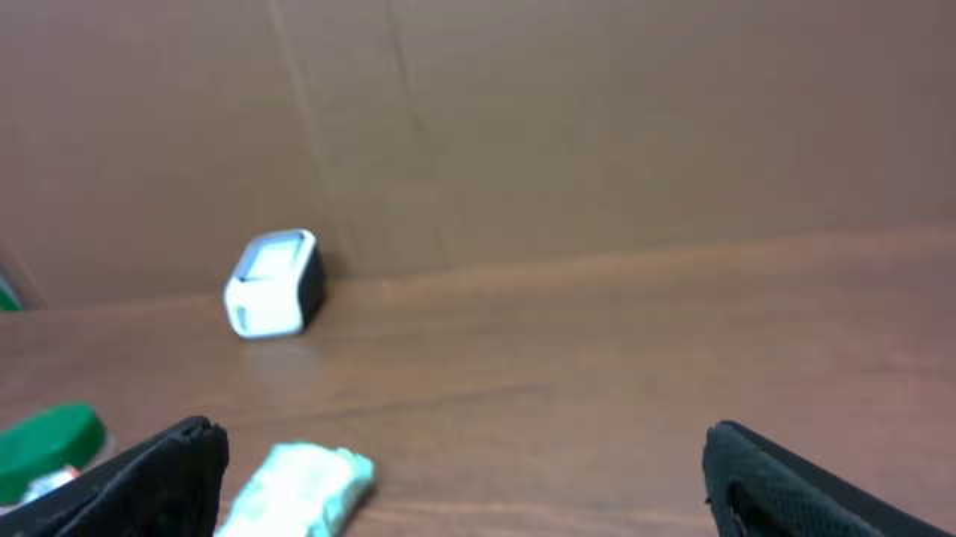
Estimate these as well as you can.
In the direction the fingers point, how far is the green-lidded jar at column 54, row 440 ahead of the jaws? I need it in centimetres. Leave out the unit. 16.3
Should you shift left or right to be lined up with the green-lidded jar at column 54, row 440? left
